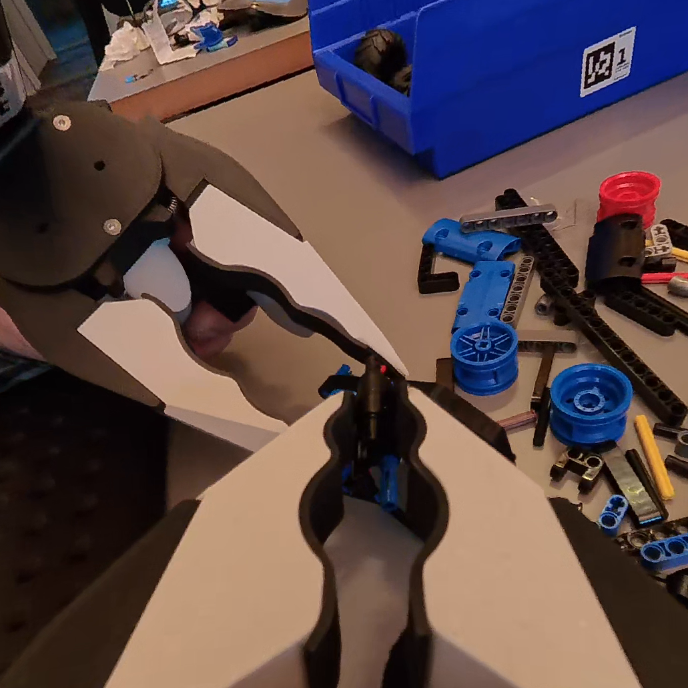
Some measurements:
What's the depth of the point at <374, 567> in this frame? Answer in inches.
Close to 7.7 inches.
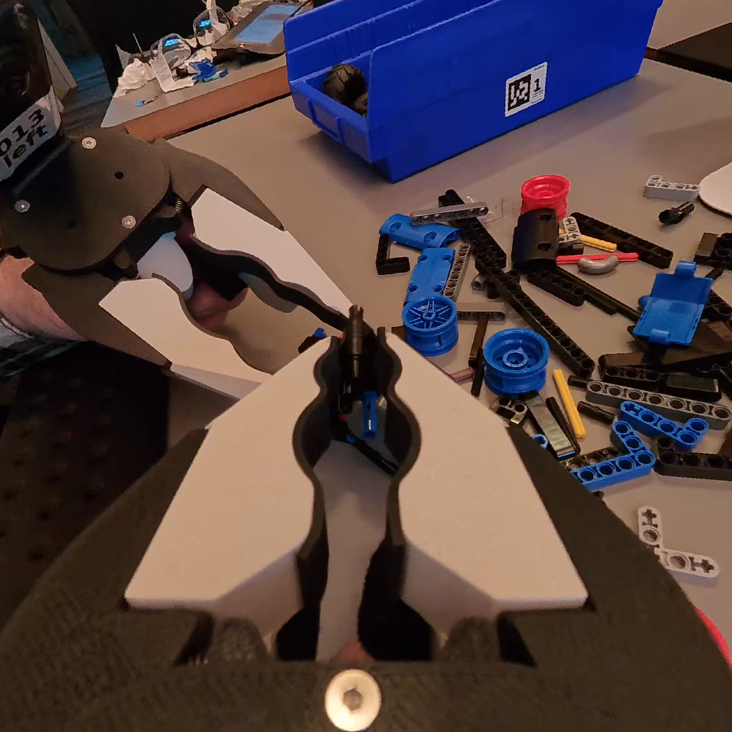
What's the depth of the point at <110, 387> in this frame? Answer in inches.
Close to 10.8 inches.
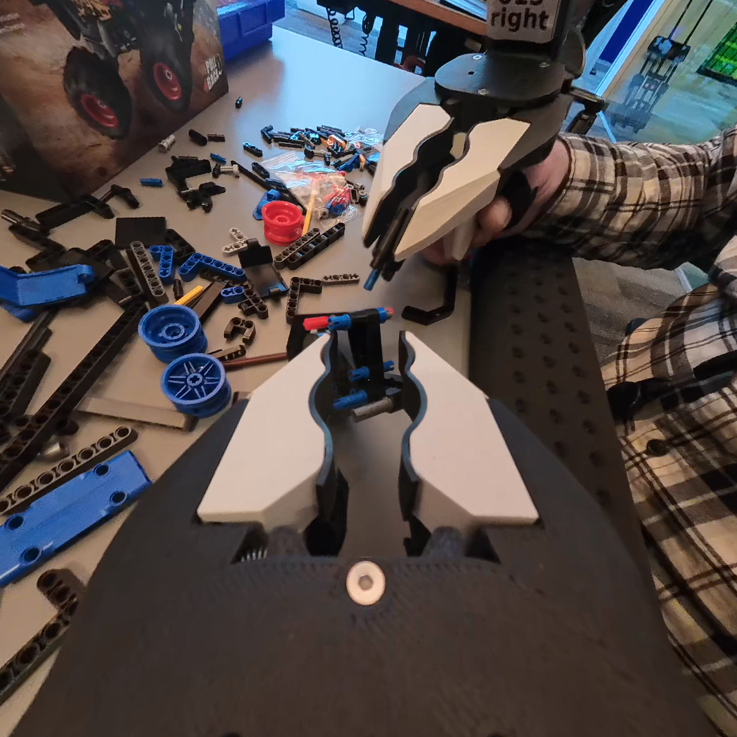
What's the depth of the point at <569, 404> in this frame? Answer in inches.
Close to 8.0 inches.
